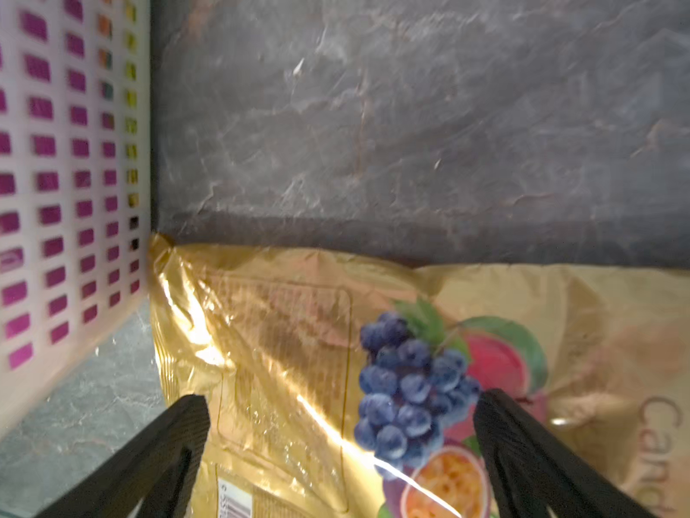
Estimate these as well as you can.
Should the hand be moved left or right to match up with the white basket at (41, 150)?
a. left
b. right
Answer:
a
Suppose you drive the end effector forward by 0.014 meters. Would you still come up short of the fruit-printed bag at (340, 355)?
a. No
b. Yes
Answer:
b
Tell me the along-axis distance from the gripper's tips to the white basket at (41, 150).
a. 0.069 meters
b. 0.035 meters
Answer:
b
